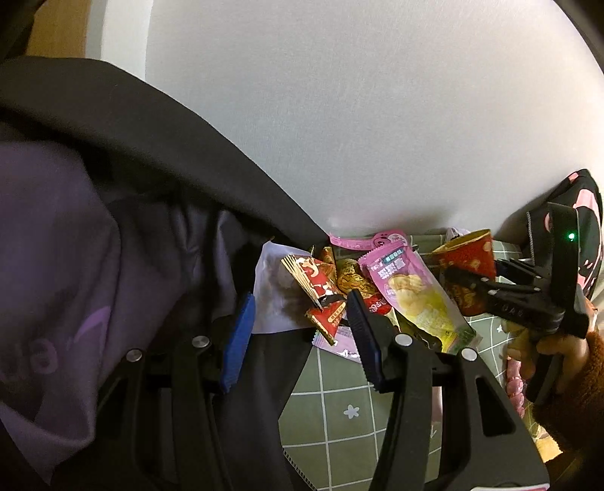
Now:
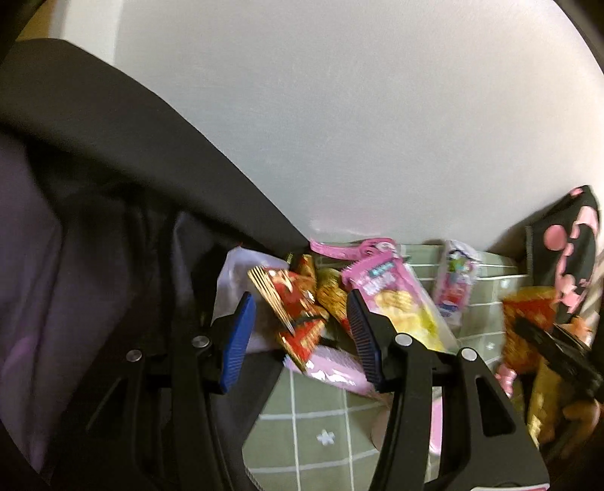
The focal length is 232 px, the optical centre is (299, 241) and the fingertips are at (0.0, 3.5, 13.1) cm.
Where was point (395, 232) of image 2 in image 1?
[404, 224]
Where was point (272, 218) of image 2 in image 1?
[297, 215]
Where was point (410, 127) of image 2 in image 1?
[413, 129]
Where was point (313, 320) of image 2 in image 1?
[337, 301]
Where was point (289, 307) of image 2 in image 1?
[317, 288]
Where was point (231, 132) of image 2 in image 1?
[257, 143]
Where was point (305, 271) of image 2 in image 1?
[327, 260]
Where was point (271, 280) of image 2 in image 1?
[300, 265]
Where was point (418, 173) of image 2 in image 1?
[424, 169]
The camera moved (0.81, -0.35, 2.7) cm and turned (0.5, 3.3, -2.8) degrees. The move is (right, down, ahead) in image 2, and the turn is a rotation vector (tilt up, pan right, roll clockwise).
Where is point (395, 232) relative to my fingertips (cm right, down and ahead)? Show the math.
Same point in image 1: (404, 224)
Lens distortion: small
Corrected for the turn = (404, 224) rotated by (-0.5, -3.3, 2.8) degrees = (389, 231)
Disparity in x = 389 - 395 = -6 px, too small to triangulate
Depth: about 23.0 cm
Right of the camera: about 10.1 cm
Down from the camera: about -0.9 cm
Offset = (right, down, depth) - fingertips = (10.1, -0.9, 23.0) - (0.0, 3.5, 13.1) = (10.1, -4.4, 9.9) cm
Between the fingers? no
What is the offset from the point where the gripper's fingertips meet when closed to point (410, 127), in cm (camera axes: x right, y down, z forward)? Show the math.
Same point in image 1: (413, 129)
Lens distortion: large, but it has little effect on this depth
Corrected for the turn = (413, 129) rotated by (-0.5, -3.3, 2.8) degrees = (402, 140)
Disparity in y = 140 - 127 = 13 px
Pixels from centre = 140 - 241 = -101 px
Depth = (focal length * move down - pixels from centre * move ahead) / disparity = (232 * (-0.35) - (-101) * 2.7) / 13 = (-81.2 - (-272.7)) / 13 = 191.5 / 13 = 14.7 cm
Right of the camera: about 8.4 cm
Down from the camera: about -8.6 cm
Offset = (right, down, depth) - fingertips = (8.4, -8.6, 14.7) - (0.0, 3.5, 13.1) = (8.4, -12.1, 1.6) cm
Between the fingers? no
